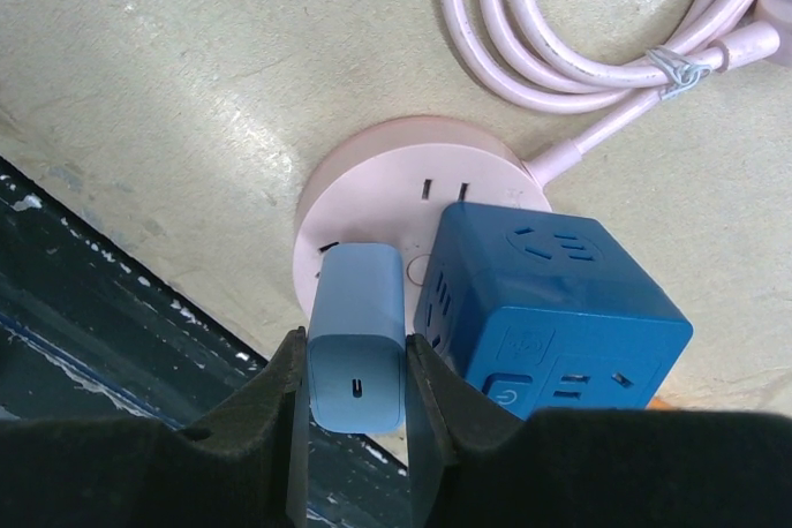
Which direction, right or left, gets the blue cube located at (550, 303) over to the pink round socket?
left
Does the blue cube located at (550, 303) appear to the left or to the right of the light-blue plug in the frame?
right
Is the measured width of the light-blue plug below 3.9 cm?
yes
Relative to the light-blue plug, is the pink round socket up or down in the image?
up
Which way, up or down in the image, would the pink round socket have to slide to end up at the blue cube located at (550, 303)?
down
